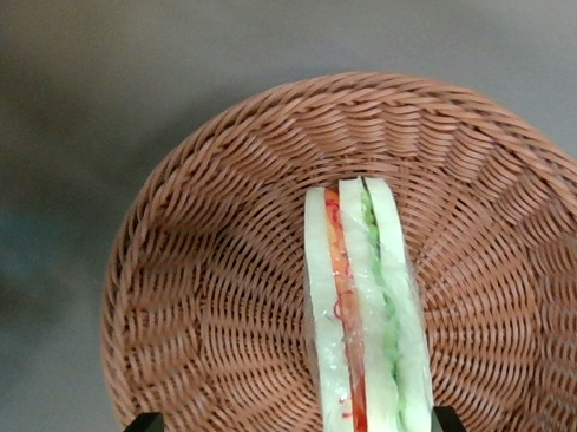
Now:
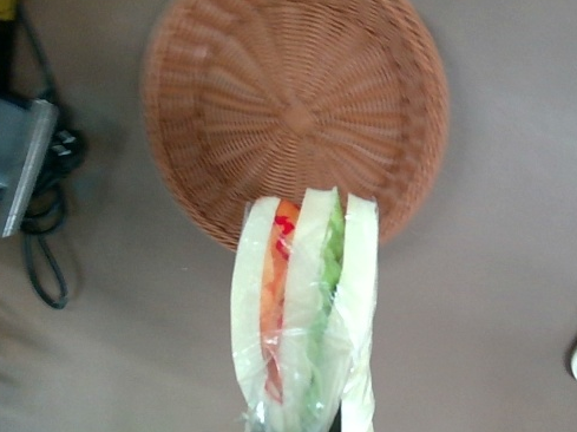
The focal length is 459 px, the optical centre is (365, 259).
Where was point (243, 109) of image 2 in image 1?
[275, 299]
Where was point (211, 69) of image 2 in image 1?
[235, 230]
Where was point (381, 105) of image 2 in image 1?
[503, 333]
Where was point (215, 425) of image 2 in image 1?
out of view
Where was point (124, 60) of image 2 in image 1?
[92, 187]
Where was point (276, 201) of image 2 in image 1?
moved
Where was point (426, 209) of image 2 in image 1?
out of view
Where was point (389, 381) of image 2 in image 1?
out of view
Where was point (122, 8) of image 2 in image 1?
[107, 112]
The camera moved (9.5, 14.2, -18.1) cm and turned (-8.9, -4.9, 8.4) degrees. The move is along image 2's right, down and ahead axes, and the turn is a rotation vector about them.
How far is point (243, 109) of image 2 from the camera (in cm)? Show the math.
Match in image 1: (275, 299)
Lens distortion: small
Corrected for the turn = (275, 299) rotated by (8.9, 4.9, -8.4) degrees = (317, 237)
Parallax in y = 237 - 109 = 128 px
Pixels from centre = 237 - 259 = -22 px
Depth = (focal length · move down - pixels from centre · move ahead) / parallax = (459 · 14.2 - (-22) · (-18.1)) / 128 = (6517.8 - 398.2) / 128 = 6119.6 / 128 = 47.8 cm
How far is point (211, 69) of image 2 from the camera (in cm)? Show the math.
Match in image 1: (235, 230)
Lens distortion: small
Corrected for the turn = (235, 230) rotated by (8.9, 4.9, -8.4) degrees = (266, 175)
Parallax in y = 175 - 69 = 106 px
Pixels from centre = 175 - 259 = -84 px
Depth = (focal length · move down - pixels from centre · move ahead) / parallax = (459 · 14.2 - (-84) · (-18.1)) / 106 = (6517.8 - 1520.4) / 106 = 4997.4 / 106 = 47.1 cm
